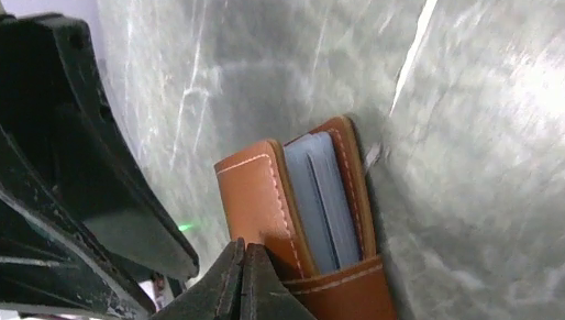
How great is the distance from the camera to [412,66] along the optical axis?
0.111 metres

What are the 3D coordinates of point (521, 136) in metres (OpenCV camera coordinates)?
(0.044, -0.004, 0.089)

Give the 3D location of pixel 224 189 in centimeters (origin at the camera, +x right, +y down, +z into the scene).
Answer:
(-2.0, 1.0, 16.6)

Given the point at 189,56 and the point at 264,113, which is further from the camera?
the point at 189,56

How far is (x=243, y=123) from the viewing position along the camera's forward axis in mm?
215

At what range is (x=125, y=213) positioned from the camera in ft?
0.682

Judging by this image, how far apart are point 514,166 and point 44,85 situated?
18.6cm

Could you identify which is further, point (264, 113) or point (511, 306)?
point (264, 113)

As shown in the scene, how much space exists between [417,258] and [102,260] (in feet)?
0.372

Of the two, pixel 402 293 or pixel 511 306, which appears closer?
pixel 511 306

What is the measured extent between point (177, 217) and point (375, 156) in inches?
11.59

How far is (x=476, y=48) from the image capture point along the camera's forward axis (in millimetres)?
94

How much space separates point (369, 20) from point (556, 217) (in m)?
0.064

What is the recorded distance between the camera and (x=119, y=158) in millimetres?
204

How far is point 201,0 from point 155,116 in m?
0.179

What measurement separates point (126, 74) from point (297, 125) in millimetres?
361

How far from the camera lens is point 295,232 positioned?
0.127 meters

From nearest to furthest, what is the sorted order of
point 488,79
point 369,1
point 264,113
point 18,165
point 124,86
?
point 488,79
point 369,1
point 18,165
point 264,113
point 124,86

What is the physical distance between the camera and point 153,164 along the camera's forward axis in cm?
45.8

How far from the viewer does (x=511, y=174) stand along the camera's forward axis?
3.62 inches

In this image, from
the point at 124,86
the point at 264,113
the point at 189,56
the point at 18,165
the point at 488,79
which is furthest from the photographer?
the point at 124,86

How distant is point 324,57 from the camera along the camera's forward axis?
143 mm

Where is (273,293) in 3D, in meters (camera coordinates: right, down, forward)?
(-0.002, 0.028, 0.098)
